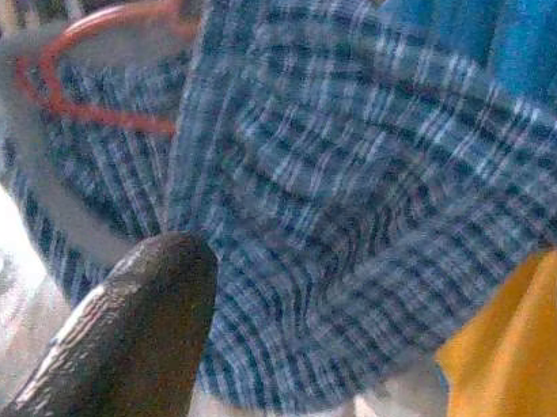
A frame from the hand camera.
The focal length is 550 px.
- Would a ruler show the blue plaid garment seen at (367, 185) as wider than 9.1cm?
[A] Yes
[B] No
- A
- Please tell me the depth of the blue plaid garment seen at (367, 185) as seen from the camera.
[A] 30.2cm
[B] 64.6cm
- A
